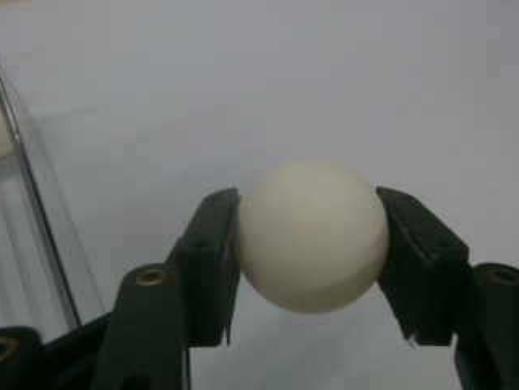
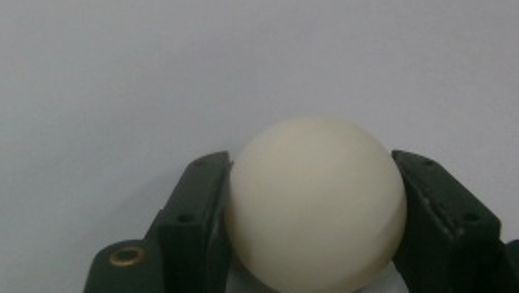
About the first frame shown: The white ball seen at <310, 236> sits 64 millimeters from the camera.
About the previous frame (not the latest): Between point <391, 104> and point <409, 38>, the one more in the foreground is point <391, 104>.
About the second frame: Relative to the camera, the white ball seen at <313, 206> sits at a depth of 64 millimeters.
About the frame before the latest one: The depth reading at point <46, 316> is 167 millimeters.
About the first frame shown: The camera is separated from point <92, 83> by 241 millimeters.
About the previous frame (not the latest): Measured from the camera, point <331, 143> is 245 millimeters away.
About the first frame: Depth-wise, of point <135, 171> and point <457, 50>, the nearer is point <135, 171>.
